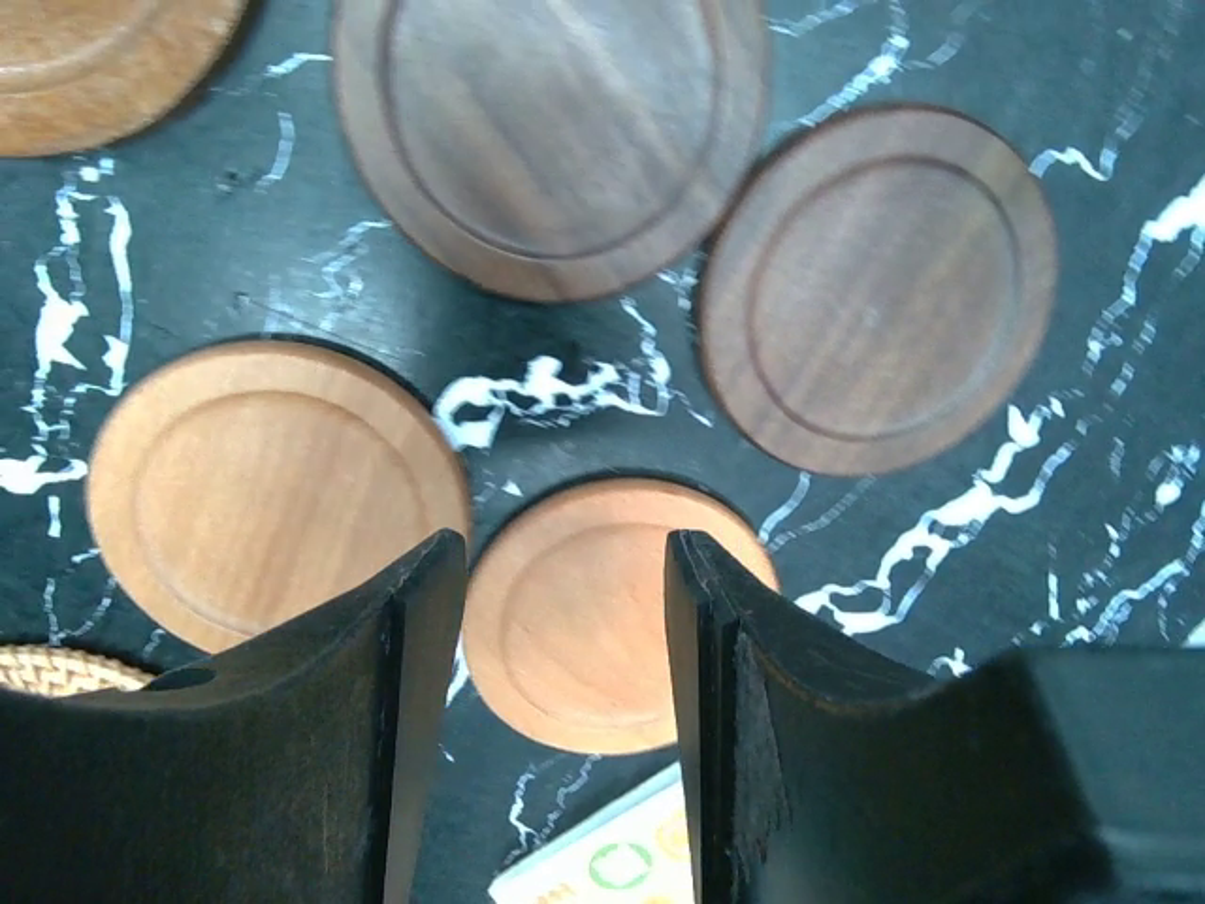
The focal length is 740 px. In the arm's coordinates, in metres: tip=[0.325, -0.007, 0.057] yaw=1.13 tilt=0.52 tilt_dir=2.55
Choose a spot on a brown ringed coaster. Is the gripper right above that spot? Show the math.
Brown ringed coaster: at (266, 471)
Where the gripper would land: (551, 461)
Offset right in the image ~ -0.068 m
Offset up in the image ~ 0.002 m
Image right, in the arm's axes = (cos(yaw), sin(yaw)) = (cos(1.13), sin(1.13)) = (0.427, 0.904)
Image up, in the arm's axes = (-sin(yaw), cos(yaw)) = (-0.904, 0.427)
Move = offset right * image right + offset up * image up = -0.068 * (0.427, 0.904) + 0.002 * (-0.904, 0.427) = (-0.031, -0.061) m
Goal = tip + move = (0.325, -0.007) + (-0.031, -0.061) = (0.294, -0.068) m
Distance to move = sqrt((-0.031)**2 + (-0.061)**2) = 0.068 m
Lined up (within 0.02 m)? 0.068 >= 0.02, so no
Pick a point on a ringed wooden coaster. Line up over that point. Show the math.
Ringed wooden coaster: at (876, 292)
Where the gripper would land: (551, 461)
Offset right in the image ~ 0.077 m
Offset up in the image ~ 0.044 m
Image right, in the arm's axes = (cos(yaw), sin(yaw)) = (cos(1.13), sin(1.13)) = (0.427, 0.904)
Image up, in the arm's axes = (-sin(yaw), cos(yaw)) = (-0.904, 0.427)
Move = offset right * image right + offset up * image up = 0.077 * (0.427, 0.904) + 0.044 * (-0.904, 0.427) = (-0.007, 0.088) m
Goal = tip + move = (0.325, -0.007) + (-0.007, 0.088) = (0.318, 0.081) m
Distance to move = sqrt((-0.007)**2 + 0.088**2) = 0.088 m
Lined up before the move (within 0.02 m)? 0.088 >= 0.02, so no
